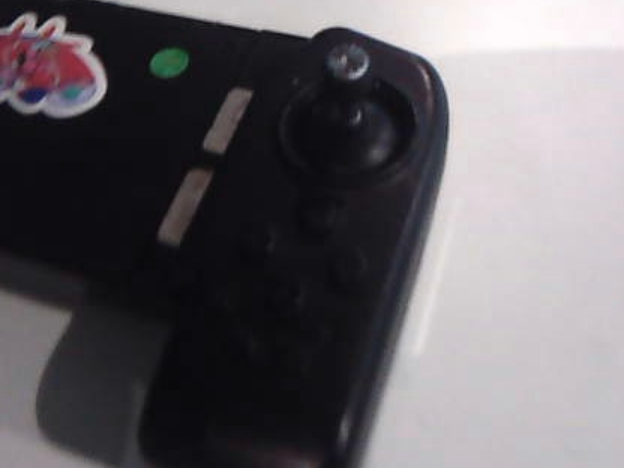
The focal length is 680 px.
Input: Estimate depth: the spot at (329, 285). (Unit: inches) Number only.
Output: 5.0
Input: Estimate the distance from the camera to the spot at (365, 395). (Unit: inches) Number only.
Output: 4.7
Input: What's the depth to the spot at (597, 461)? (Unit: inches) Number only.
Output: 5.8
Input: In this picture, how far from the camera is the spot at (48, 449)? (Unit: inches) Number only.
Output: 6.1
